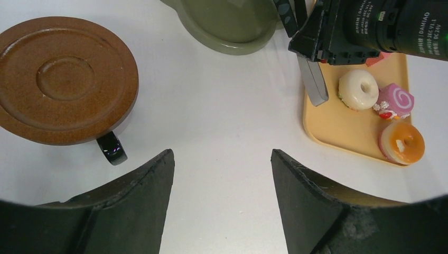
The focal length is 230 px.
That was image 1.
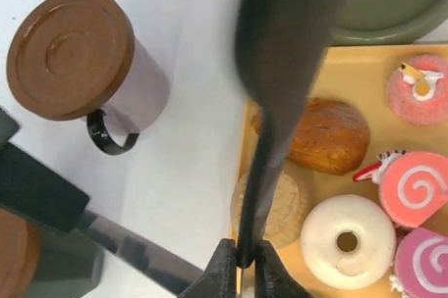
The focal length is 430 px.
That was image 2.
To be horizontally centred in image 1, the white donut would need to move left.
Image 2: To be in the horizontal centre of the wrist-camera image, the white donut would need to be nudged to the left.
